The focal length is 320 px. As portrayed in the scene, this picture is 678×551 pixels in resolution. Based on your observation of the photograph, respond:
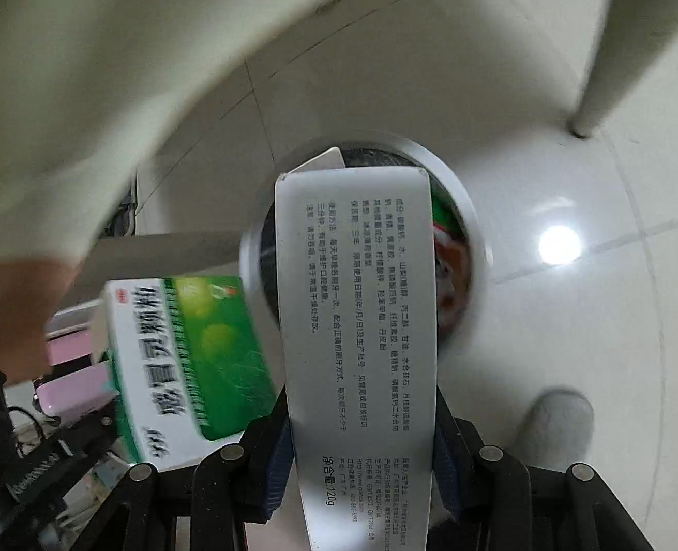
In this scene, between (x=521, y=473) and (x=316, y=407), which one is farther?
(x=316, y=407)

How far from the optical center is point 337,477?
3.34 inches

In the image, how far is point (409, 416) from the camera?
0.272 feet

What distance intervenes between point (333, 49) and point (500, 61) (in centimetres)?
29.2

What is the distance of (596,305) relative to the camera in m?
0.334

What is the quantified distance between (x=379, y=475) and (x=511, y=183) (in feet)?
1.386

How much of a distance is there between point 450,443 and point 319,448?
3.9cm

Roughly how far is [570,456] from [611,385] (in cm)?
12.3

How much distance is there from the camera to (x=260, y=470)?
0.067m

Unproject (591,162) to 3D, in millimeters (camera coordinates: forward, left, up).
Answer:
(321, -345, 171)

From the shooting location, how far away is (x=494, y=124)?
15.11 inches

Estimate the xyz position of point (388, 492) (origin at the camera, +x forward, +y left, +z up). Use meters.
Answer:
(0.083, -0.015, -0.068)

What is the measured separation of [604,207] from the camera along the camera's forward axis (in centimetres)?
31.9

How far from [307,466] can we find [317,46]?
64.8 centimetres

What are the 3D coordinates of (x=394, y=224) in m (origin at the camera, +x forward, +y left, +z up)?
(0.086, -0.015, 0.014)

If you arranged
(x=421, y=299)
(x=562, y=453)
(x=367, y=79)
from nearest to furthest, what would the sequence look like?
1. (x=421, y=299)
2. (x=562, y=453)
3. (x=367, y=79)

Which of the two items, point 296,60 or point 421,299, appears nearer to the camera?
point 421,299

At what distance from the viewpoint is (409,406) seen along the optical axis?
0.272 ft

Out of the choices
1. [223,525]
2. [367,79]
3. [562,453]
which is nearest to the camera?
[223,525]

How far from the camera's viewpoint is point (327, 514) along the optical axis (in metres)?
0.085

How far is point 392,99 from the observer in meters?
0.444

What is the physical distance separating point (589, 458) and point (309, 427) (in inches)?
20.91

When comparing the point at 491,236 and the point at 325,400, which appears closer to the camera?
the point at 325,400
